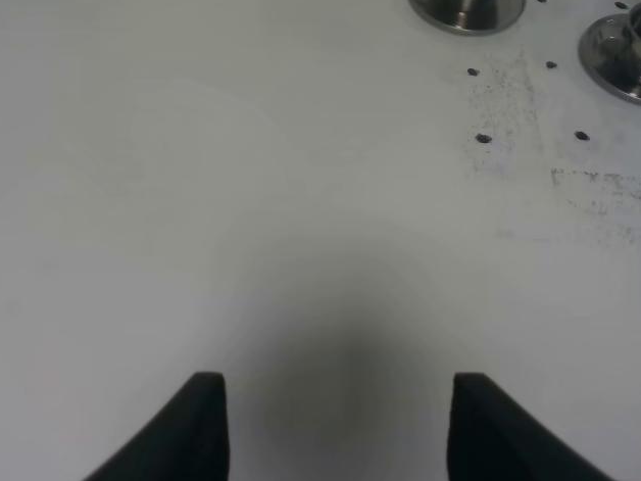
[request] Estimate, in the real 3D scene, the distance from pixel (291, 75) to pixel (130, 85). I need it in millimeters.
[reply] That's roughly 111 mm.
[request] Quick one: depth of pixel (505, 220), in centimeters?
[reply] Looks like 38 cm.
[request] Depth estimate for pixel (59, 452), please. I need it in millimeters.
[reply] 286 mm.
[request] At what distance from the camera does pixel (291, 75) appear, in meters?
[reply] About 0.44 m.
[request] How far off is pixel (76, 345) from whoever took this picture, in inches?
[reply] Around 12 in.
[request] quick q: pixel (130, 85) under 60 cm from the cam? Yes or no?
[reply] Yes
